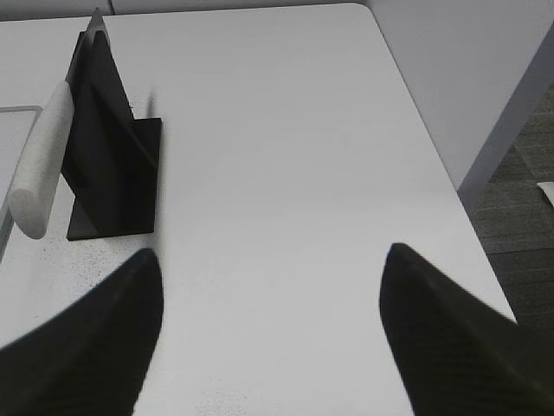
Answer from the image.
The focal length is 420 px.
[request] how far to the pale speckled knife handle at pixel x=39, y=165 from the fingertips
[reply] 8.1 in
